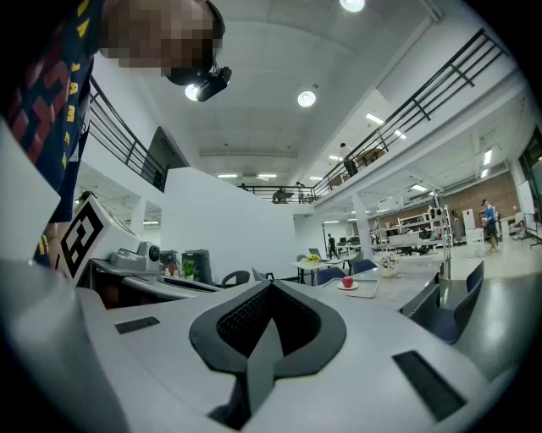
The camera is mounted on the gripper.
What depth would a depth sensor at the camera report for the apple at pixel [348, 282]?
It's about 0.8 m away.
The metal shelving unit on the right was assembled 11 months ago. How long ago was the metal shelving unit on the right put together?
11 months ago.
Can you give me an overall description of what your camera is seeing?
I'm looking across a large, bright indoor space with white walls, ceiling lights and an upper level behind dark railings. There are tables, dark chairs and shelving, with a few people further back. Someone wearing a dark patterned top is close by at the upper left, and my gripper is at the bottom of the view.
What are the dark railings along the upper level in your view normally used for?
Keeping people from falling.
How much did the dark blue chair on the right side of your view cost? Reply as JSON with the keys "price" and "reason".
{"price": null, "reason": "The price of the chair can't be told from the image."}
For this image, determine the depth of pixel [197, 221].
About 3.0 m.
